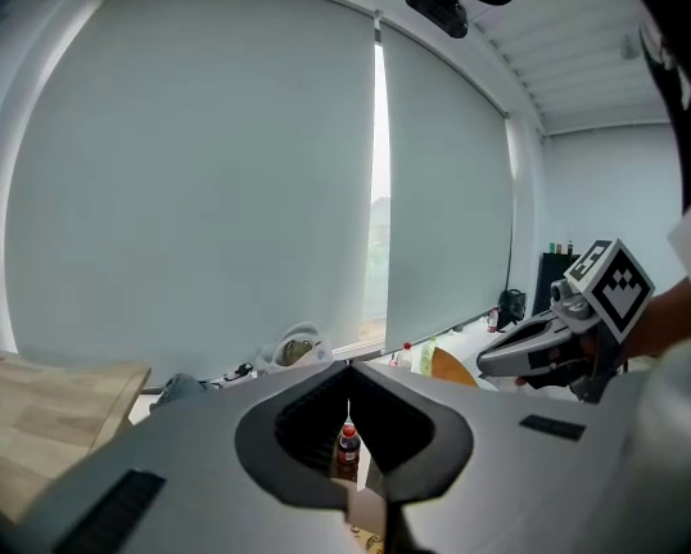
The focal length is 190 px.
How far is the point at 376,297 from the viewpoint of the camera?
0.956 metres

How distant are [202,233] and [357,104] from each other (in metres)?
0.880

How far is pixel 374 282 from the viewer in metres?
0.950

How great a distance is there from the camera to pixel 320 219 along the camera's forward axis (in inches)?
29.95

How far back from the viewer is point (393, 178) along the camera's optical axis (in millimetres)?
836

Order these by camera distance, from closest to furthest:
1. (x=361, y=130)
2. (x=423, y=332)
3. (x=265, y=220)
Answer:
(x=265, y=220), (x=361, y=130), (x=423, y=332)

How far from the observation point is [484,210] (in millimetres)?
1271

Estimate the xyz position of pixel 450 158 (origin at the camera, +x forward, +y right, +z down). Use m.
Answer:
(1.000, 0.659, -0.736)

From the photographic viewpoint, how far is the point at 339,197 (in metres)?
0.780

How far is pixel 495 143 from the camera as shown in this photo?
1274 millimetres

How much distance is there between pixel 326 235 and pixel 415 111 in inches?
34.89

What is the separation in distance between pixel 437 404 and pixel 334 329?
866 millimetres

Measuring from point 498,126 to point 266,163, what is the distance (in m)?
2.232

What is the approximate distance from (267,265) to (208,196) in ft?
1.082

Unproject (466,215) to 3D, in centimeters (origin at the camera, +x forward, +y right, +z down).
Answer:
(115.4, 83.1, -41.4)

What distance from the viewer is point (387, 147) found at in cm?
80.1

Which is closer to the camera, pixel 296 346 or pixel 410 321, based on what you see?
pixel 296 346

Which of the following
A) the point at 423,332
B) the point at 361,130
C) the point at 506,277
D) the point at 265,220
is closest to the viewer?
the point at 265,220

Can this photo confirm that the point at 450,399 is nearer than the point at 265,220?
Yes

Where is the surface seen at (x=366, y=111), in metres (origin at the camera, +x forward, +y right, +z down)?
(0.747, 0.102, -0.799)

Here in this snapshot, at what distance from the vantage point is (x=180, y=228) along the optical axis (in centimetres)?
53.3

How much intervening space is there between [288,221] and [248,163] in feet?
0.864

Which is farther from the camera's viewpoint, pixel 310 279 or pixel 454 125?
pixel 454 125
